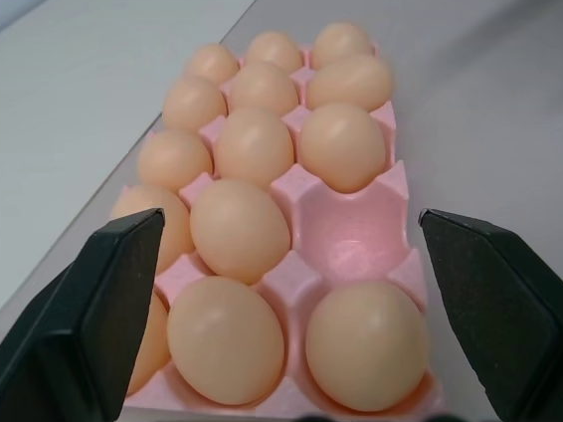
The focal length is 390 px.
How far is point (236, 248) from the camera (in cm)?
14.7
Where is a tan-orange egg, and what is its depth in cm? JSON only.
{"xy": [241, 236], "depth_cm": 14.9}
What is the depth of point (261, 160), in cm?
17.7
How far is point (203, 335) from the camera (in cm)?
12.1
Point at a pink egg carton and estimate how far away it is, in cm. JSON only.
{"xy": [349, 236], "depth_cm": 17.0}
